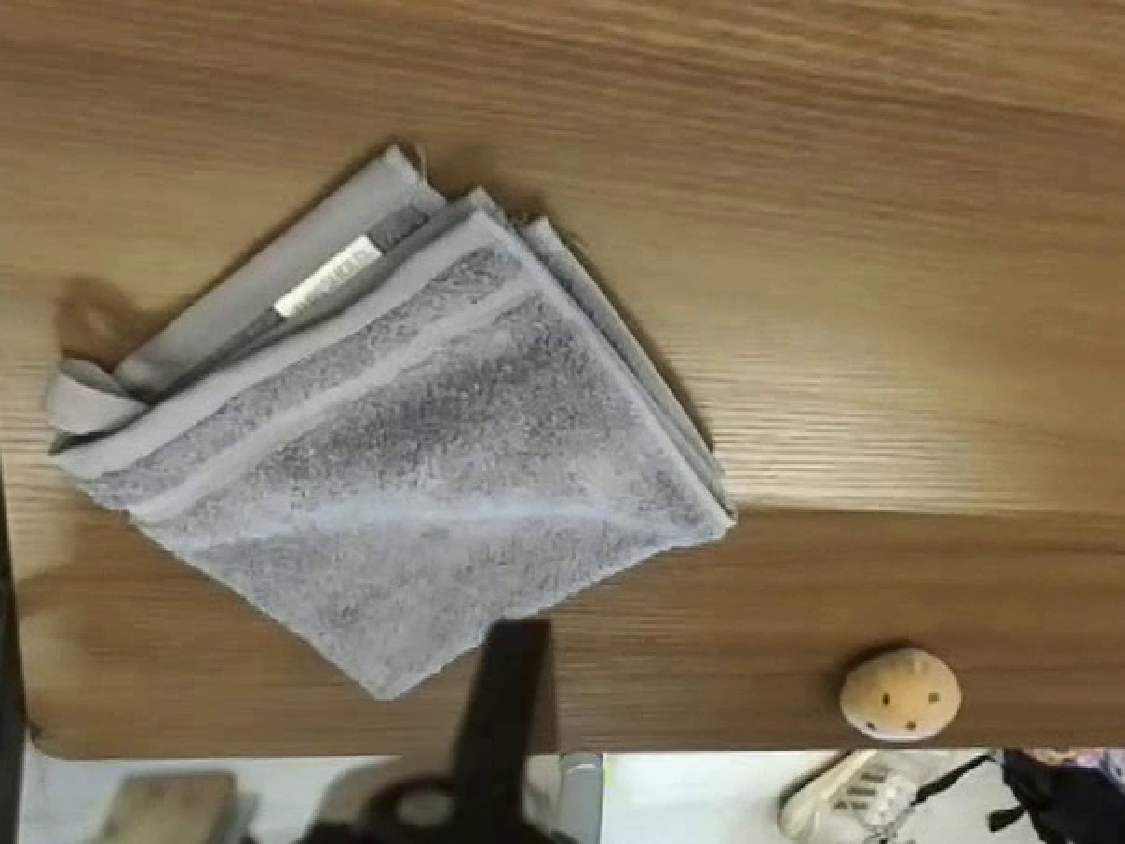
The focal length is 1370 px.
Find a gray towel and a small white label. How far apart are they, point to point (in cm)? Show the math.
Gray towel: pixel (406, 451), depth ≈ 45.4 cm
Small white label: pixel (356, 256), depth ≈ 41.8 cm
Offset in the image plane ≈ 5.9 cm
Depth offset = 45.4 − 41.8 = 3.6 cm
Distance = √(offset in the image plane² + depth offset²) = √(5.9² + 3.6²) = 6.9 cm
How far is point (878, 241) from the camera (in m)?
0.458
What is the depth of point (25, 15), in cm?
36.2
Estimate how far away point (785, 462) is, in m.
0.518
